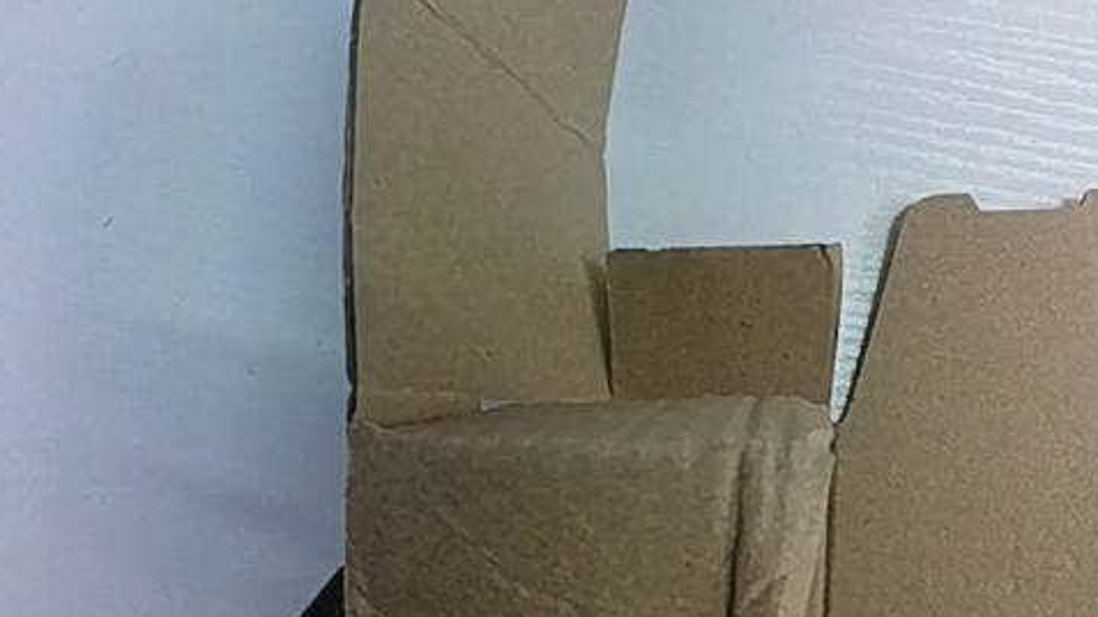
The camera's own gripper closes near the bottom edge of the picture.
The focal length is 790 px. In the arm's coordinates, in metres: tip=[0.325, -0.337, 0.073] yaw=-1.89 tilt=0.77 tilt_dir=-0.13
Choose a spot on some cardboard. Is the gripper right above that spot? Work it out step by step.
Cardboard: pixel (585, 572)
Spot straight below the gripper: (532, 605)
Error right in the image ≈ 0.010 m
Error up in the image ≈ 0.010 m
Image right, in the arm's axes = (cos(yaw), sin(yaw)) = (cos(-1.89), sin(-1.89)) = (-0.314, -0.949)
Image up, in the arm's axes = (-sin(yaw), cos(yaw)) = (0.949, -0.314)
Move = error right × image right + error up × image up = 0.010 × (-0.314, -0.949) + 0.010 × (0.949, -0.314) = (0.006, -0.013) m
Target = tip + move = (0.325, -0.337) + (0.006, -0.013) = (0.331, -0.350) m
Distance to move = √(0.006² + (-0.013)²) = 0.014 m
Lined up (within 0.02 m)? 0.014 < 0.02, so yes
